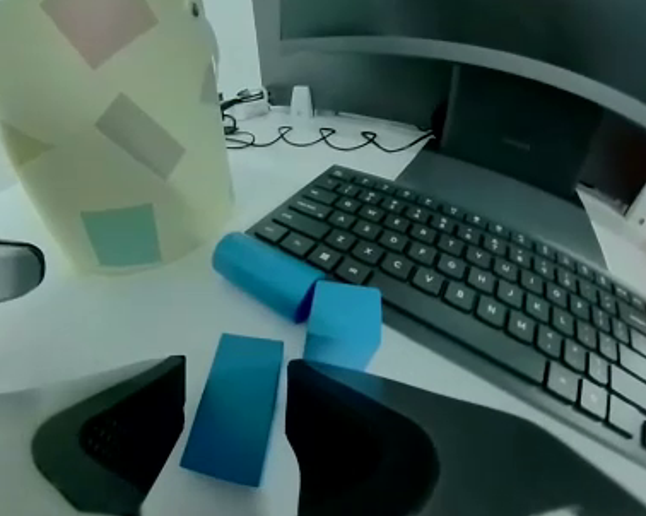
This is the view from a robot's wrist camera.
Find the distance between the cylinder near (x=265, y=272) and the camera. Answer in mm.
About 130 mm
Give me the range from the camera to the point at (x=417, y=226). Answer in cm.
About 18.2 cm
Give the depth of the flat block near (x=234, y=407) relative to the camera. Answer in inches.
About 3.6 in
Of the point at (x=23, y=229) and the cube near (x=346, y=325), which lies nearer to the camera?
The cube near (x=346, y=325)
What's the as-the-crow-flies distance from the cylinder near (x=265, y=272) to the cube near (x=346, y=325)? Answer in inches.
About 1.9 in
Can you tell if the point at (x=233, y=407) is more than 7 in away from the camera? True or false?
False
